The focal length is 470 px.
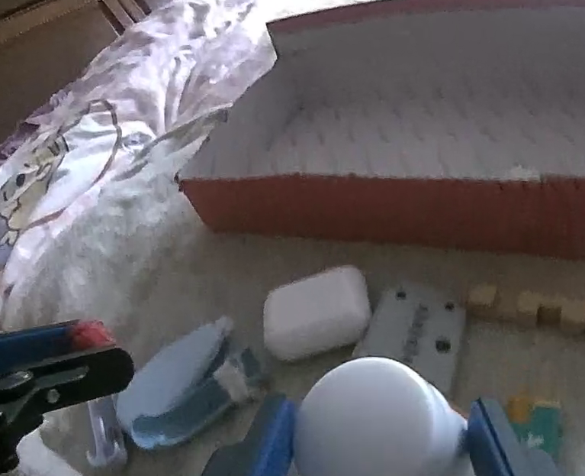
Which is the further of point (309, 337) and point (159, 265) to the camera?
point (159, 265)

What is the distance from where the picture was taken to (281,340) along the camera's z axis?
22.4 cm

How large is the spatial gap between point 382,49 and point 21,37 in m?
1.003

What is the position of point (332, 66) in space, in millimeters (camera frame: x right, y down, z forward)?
(30, -149, 387)

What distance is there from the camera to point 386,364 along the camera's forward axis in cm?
10.7

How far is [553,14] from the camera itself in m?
0.266

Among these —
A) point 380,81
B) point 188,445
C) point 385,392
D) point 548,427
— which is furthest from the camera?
point 380,81

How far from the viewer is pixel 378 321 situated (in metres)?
0.210

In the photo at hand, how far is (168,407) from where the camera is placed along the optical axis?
0.225 m

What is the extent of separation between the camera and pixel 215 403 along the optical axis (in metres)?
0.220

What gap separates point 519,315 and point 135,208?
324 mm

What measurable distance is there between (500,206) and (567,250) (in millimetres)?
43

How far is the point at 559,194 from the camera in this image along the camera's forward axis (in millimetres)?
188

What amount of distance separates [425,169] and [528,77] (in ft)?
0.400

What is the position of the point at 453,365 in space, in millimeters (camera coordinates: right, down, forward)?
(68, 54, 186)

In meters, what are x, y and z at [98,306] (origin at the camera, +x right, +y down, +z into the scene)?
(-0.148, 0.047, 0.331)

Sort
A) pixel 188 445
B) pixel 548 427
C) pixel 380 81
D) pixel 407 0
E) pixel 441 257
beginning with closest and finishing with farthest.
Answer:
pixel 548 427
pixel 188 445
pixel 441 257
pixel 407 0
pixel 380 81

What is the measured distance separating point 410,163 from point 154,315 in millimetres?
200

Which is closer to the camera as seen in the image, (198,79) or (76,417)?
(76,417)

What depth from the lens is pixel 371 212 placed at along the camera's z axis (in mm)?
253

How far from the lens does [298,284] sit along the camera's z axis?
9.53 inches

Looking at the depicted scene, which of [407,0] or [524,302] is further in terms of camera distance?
[407,0]

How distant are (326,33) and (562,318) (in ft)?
0.963
